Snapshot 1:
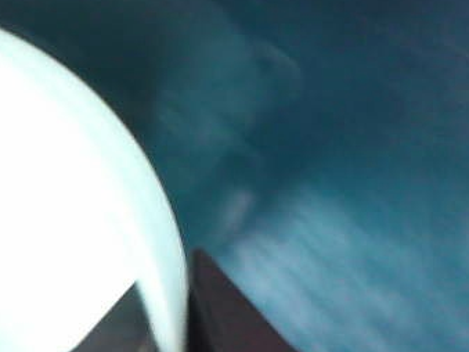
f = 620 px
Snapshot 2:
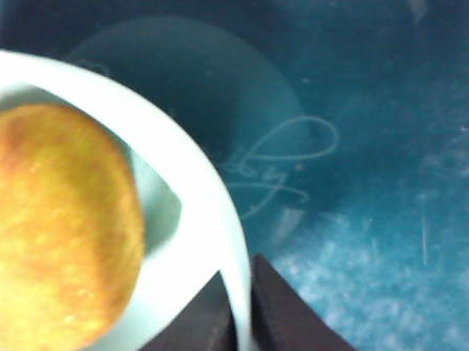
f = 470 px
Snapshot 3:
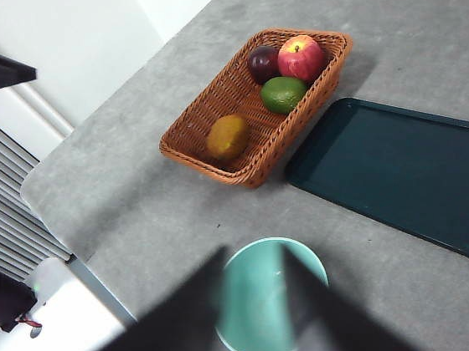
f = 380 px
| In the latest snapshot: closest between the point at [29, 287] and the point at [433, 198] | the point at [433, 198] |
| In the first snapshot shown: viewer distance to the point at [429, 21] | 12.5 cm |
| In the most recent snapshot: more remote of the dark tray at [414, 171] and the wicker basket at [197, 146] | the wicker basket |
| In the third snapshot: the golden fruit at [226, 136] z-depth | 53.4 cm |
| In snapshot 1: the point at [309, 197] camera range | 14.3 cm |
